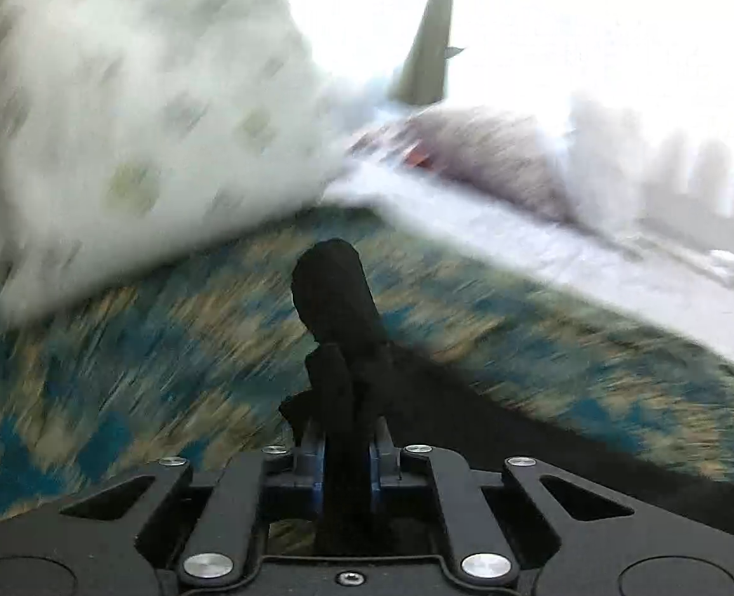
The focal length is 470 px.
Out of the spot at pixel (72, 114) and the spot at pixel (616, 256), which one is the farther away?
That would be the spot at pixel (616, 256).
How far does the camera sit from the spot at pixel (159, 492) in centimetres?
The depth is 7.6 centimetres.
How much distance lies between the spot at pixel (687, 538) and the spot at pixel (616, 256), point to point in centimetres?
That's roughly 84.7 centimetres.
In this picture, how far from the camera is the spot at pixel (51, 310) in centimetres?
That's 26.0 centimetres.
